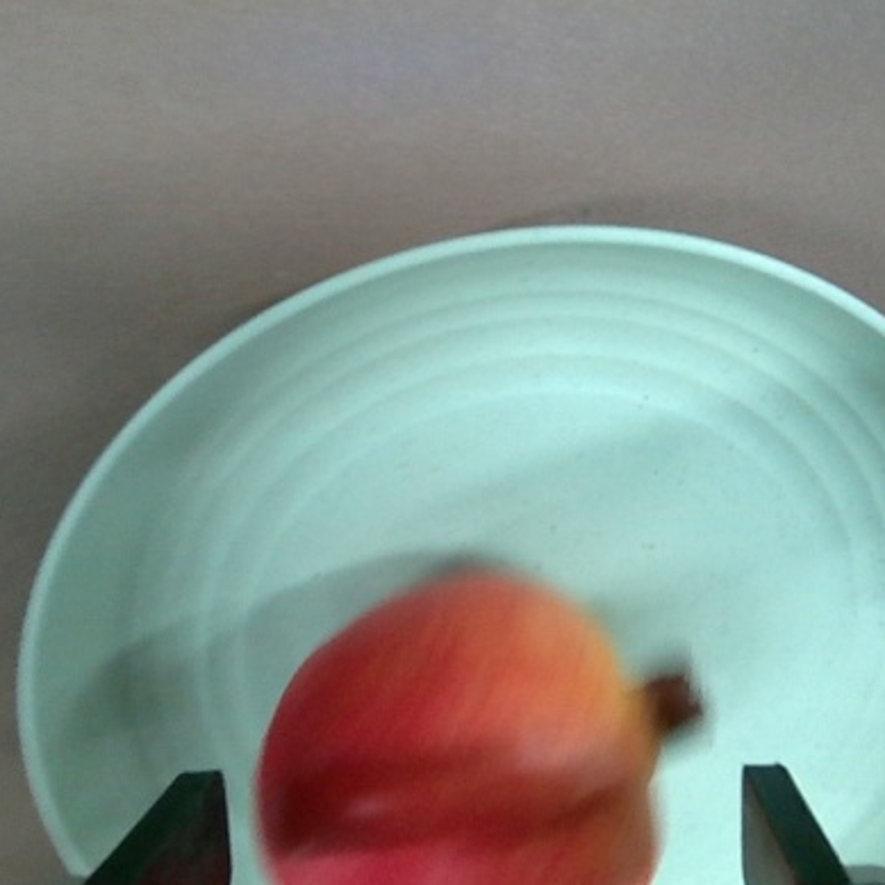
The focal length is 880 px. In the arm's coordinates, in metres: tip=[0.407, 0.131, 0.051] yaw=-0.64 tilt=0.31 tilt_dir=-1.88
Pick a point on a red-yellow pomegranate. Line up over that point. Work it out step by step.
Red-yellow pomegranate: at (467, 779)
Where the gripper would land: (486, 788)
Offset right in the image ≈ -0.003 m
Offset up in the image ≈ 0.009 m
Image right, in the arm's axes = (cos(yaw), sin(yaw)) = (cos(-0.64), sin(-0.64)) = (0.802, -0.597)
Image up, in the arm's axes = (-sin(yaw), cos(yaw)) = (0.597, 0.802)
Move = offset right × image right + offset up × image up = -0.003 × (0.802, -0.597) + 0.009 × (0.597, 0.802) = (0.003, 0.009) m
New position = tip + move = (0.407, 0.131) + (0.003, 0.009) = (0.410, 0.140) m
Distance to move = √(0.003² + 0.009²) = 0.009 m
Lined up to begin with (within 0.02 m)? 0.009 < 0.02, so yes
